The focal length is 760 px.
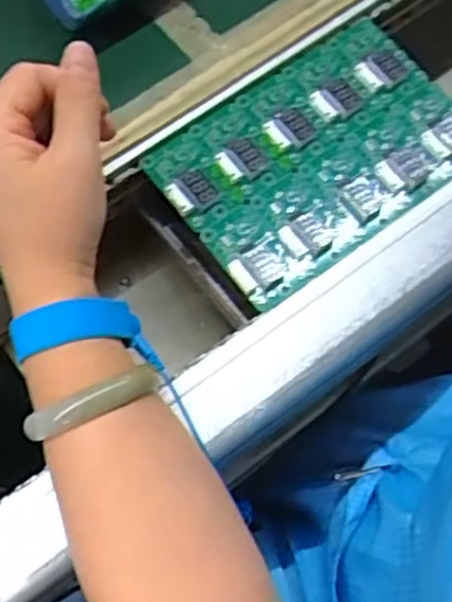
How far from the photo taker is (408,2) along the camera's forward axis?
0.543m

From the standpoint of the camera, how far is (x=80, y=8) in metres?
0.477

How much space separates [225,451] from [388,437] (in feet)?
0.629

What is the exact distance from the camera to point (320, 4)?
0.508m

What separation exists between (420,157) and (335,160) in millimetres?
51

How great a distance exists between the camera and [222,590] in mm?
325

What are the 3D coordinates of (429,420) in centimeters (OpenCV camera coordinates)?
(14.4, 8.5, 54.0)

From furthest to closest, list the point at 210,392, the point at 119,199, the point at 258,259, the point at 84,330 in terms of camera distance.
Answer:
the point at 119,199, the point at 258,259, the point at 210,392, the point at 84,330

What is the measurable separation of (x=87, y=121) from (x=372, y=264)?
0.183m

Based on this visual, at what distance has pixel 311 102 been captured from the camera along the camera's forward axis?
489 mm

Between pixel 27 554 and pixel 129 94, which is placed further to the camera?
pixel 129 94

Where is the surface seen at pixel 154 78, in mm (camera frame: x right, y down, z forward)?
(-44, -138, 482)

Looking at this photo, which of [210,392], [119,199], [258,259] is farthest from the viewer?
[119,199]

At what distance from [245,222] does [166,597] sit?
0.754 ft

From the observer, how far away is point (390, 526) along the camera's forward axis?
0.481m

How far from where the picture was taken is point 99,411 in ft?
1.132

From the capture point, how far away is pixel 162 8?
517mm

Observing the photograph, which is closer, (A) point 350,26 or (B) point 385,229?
(B) point 385,229

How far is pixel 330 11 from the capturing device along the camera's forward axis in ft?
1.681

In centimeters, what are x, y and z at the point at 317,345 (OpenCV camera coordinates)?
(5.1, 2.5, 42.2)

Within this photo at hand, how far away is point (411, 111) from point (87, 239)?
242 millimetres

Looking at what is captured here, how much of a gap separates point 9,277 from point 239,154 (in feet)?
0.582

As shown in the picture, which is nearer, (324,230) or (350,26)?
(324,230)
